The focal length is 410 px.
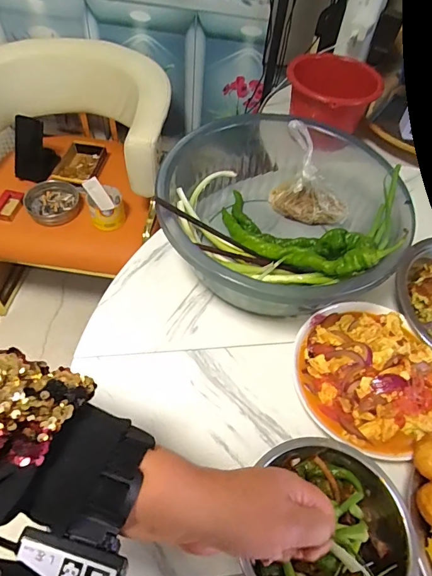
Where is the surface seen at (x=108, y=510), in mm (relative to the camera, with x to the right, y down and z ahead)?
(-67, 140, 259)

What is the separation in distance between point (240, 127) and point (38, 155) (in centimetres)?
77.1

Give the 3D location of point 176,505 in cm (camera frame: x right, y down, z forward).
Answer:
(-2.5, 14.0, 26.6)

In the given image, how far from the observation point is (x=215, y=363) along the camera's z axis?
54.1 centimetres

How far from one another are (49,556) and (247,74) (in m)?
1.18

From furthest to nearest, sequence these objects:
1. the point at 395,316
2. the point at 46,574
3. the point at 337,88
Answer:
the point at 337,88, the point at 395,316, the point at 46,574

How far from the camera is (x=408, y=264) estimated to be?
0.62 m

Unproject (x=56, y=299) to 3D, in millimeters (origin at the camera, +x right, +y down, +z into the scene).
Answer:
(-588, 41, 1518)

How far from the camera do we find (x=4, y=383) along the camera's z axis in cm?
25.8

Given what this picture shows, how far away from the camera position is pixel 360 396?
1.575 ft

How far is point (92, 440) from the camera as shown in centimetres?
26.7

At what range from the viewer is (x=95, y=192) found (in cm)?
105.6

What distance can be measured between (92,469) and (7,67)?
1.15 m

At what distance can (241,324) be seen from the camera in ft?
1.89

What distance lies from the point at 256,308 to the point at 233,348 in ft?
0.21

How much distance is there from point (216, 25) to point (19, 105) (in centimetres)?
57.8

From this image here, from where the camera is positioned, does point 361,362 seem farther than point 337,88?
No

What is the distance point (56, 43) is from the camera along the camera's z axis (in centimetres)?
112.9

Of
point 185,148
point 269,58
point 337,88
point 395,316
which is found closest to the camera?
point 395,316

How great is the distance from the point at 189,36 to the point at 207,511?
3.692ft

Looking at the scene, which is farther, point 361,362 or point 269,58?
point 269,58

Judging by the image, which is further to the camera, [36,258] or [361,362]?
[36,258]

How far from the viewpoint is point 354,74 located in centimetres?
81.5
